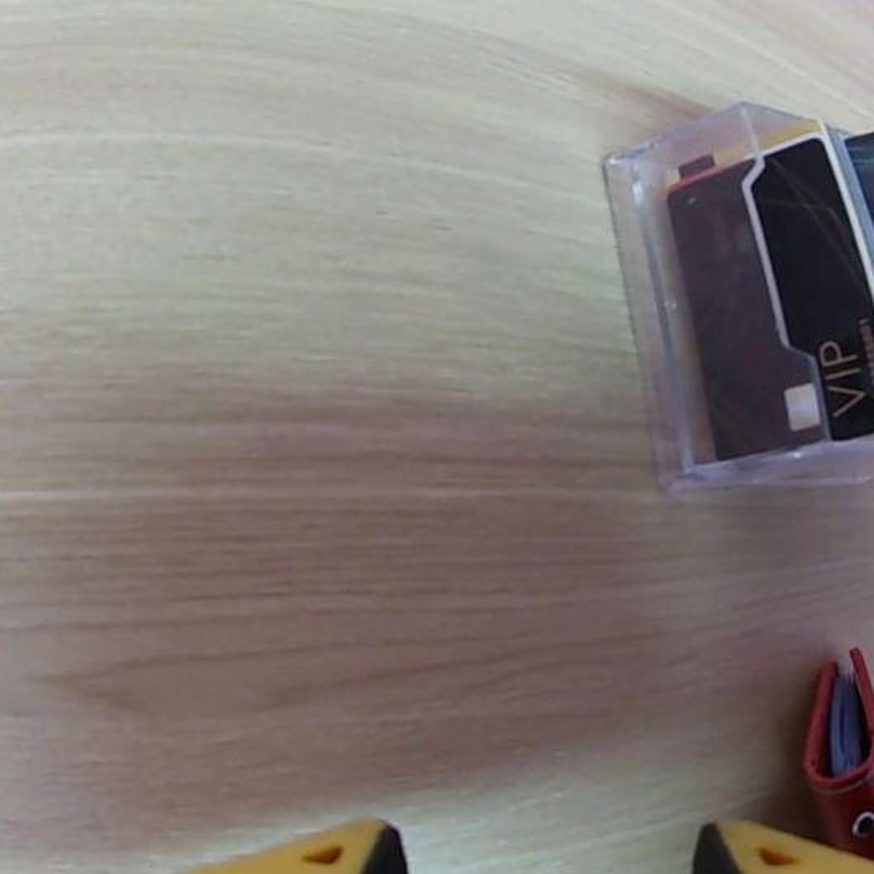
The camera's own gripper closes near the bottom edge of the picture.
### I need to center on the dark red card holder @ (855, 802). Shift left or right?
Right.

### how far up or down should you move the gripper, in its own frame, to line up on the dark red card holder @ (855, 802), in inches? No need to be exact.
In the end effector's frame, the vertical correction needed to align with the dark red card holder @ (855, 802) is 3 in down.

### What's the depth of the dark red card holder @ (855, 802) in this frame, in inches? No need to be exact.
The dark red card holder @ (855, 802) sits about 7 in away.

